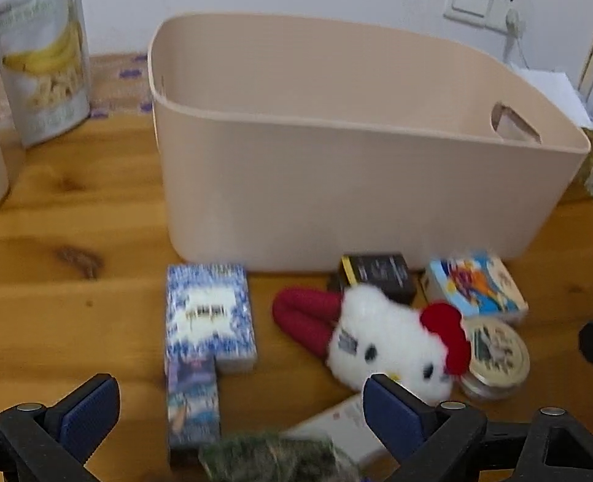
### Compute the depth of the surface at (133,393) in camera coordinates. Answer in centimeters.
21.7 centimeters

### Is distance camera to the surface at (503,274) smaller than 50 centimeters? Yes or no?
yes

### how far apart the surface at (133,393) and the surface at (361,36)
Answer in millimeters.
339 millimeters

